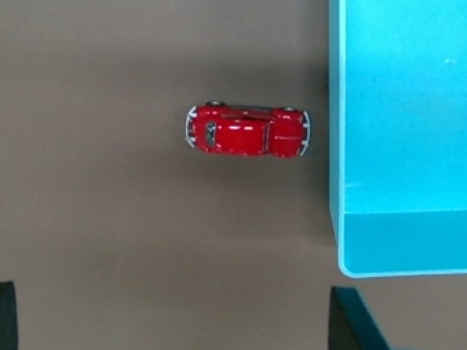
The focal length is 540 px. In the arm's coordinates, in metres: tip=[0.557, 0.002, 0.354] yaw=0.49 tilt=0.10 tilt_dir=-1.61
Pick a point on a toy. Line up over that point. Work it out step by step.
Toy: at (216, 127)
Where the gripper would land: (215, 94)
Gap right in the picture ≈ 0.002 m
Gap up in the picture ≈ -0.024 m
Picture right, in the arm's axes = (cos(yaw), sin(yaw)) = (cos(0.49), sin(0.49)) = (0.882, 0.471)
Picture up, in the arm's axes = (-sin(yaw), cos(yaw)) = (-0.471, 0.882)
Move = gap right * picture right + gap up * picture up = 0.002 * (0.882, 0.471) + (-0.024) * (-0.471, 0.882) = (0.013, -0.020) m
New position = tip + move = (0.557, 0.002) + (0.013, -0.020) = (0.570, -0.018) m
Length of the move = sqrt(0.013^2 + (-0.020)^2) = 0.024 m
Lined up already (within 0.02 m)? 0.024 >= 0.02, so no
